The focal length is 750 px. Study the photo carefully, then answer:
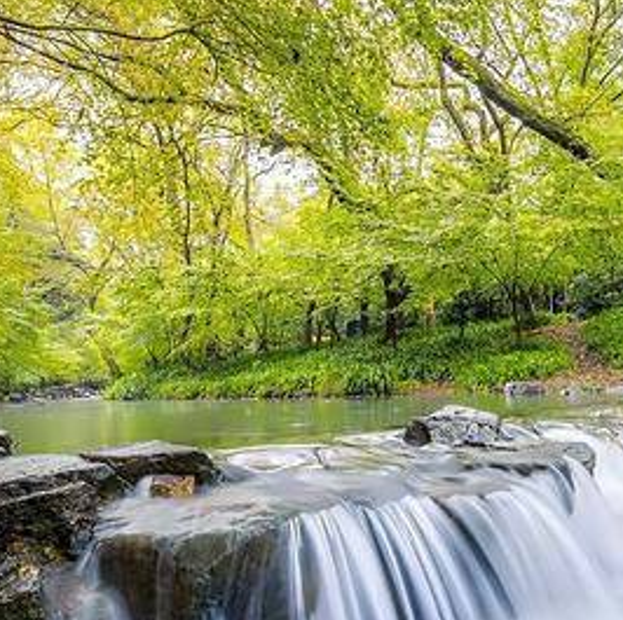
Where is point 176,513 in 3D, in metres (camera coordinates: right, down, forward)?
(-0.86, 1.33, 4.73)

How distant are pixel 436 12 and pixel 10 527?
3676mm

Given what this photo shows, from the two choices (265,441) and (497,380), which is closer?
(265,441)

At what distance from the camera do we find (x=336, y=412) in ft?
46.1

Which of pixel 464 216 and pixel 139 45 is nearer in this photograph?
pixel 139 45

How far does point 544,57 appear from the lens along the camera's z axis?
15.4 m

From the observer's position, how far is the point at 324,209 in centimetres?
1886

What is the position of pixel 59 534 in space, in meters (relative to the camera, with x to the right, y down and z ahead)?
(-1.49, 1.36, 4.41)

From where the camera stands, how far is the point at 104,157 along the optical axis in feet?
18.8

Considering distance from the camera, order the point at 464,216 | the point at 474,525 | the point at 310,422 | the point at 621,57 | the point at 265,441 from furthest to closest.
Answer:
the point at 621,57 > the point at 464,216 > the point at 310,422 > the point at 265,441 > the point at 474,525

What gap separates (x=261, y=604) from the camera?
13.5 feet

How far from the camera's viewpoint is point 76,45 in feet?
17.0

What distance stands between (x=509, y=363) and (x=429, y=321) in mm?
6635

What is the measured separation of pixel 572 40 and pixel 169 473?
1668cm

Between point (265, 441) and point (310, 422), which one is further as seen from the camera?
point (310, 422)

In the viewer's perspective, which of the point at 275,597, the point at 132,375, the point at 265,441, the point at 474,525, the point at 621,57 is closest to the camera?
the point at 275,597

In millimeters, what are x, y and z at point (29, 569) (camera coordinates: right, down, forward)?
(-1483, 1393, 3910)

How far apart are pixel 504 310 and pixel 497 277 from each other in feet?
13.8

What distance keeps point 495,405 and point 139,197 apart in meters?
8.44

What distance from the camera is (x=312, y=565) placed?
177 inches

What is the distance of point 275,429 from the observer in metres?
11.7

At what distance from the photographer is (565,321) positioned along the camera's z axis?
19.8 metres

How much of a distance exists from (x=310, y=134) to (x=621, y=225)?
38.9 ft
